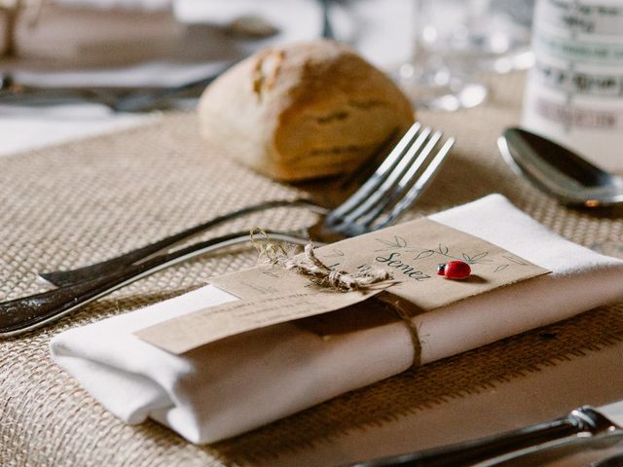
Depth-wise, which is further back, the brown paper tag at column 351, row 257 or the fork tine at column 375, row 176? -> the fork tine
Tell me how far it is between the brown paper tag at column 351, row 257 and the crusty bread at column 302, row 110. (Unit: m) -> about 0.158 m
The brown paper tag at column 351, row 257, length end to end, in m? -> about 0.121 m
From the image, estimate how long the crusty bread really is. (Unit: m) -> about 0.087 m
